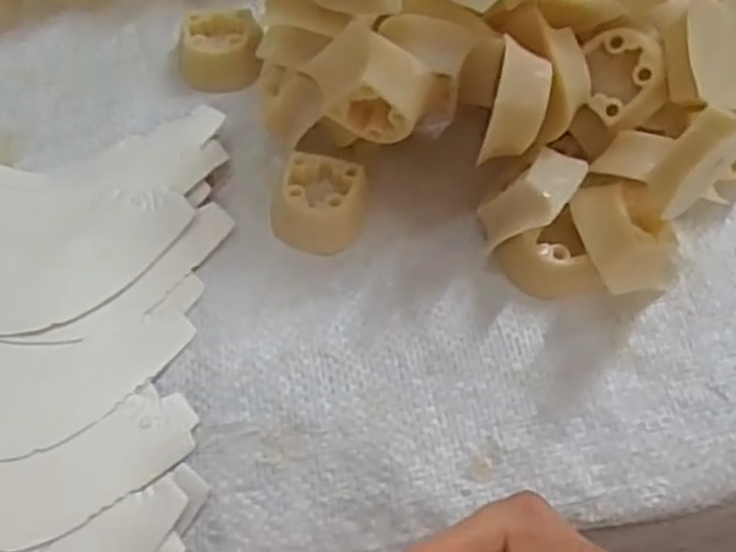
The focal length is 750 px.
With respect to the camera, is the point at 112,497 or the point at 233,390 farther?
the point at 233,390

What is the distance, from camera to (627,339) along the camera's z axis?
287 mm

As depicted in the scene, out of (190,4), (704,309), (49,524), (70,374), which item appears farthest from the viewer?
(190,4)

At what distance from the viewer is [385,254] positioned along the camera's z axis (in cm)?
30.1

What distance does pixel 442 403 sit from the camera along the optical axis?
273 millimetres

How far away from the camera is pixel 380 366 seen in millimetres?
278

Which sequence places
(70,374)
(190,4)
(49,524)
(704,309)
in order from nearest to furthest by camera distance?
1. (49,524)
2. (70,374)
3. (704,309)
4. (190,4)

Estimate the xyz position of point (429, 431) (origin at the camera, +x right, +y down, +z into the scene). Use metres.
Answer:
(0.022, 0.055, 0.268)

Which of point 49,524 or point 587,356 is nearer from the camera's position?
point 49,524

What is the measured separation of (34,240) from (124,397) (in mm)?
78

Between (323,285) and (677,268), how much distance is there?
5.48 inches

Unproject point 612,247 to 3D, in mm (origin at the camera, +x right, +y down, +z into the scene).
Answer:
(87, -10, 274)

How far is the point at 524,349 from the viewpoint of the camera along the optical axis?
0.284 metres

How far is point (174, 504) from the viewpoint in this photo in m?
0.245

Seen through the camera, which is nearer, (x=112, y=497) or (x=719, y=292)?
(x=112, y=497)

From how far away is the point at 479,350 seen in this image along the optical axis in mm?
283

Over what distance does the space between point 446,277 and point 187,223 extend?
0.104 metres

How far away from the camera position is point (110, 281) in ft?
0.927

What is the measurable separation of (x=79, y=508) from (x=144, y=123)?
0.548 feet

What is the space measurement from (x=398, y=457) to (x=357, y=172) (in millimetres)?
114

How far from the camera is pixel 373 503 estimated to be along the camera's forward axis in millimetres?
256

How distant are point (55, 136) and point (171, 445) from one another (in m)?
0.154

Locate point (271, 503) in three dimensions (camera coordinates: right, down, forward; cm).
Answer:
(-3.3, 7.7, 25.4)
